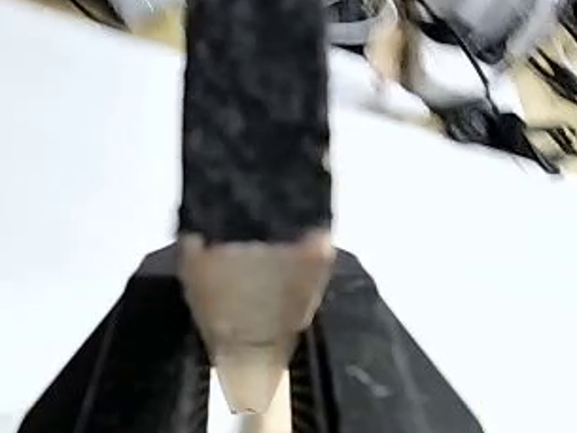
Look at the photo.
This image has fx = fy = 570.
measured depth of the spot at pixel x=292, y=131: 54 mm
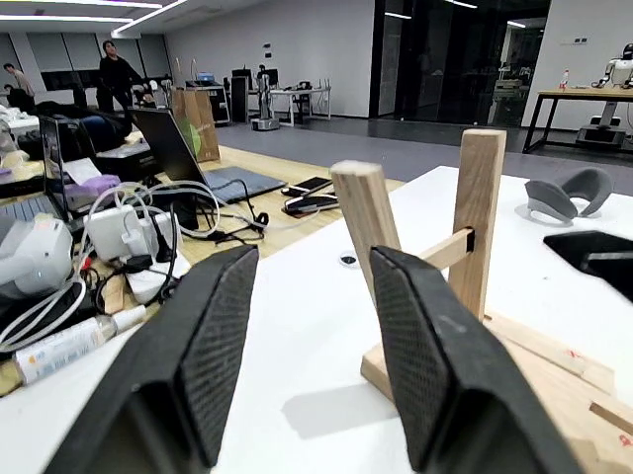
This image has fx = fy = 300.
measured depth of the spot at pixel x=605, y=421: 248 mm
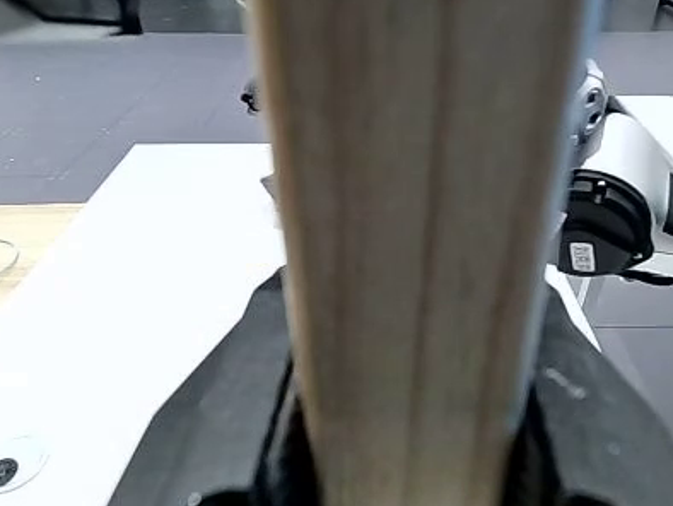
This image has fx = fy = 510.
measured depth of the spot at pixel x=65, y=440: 524 mm
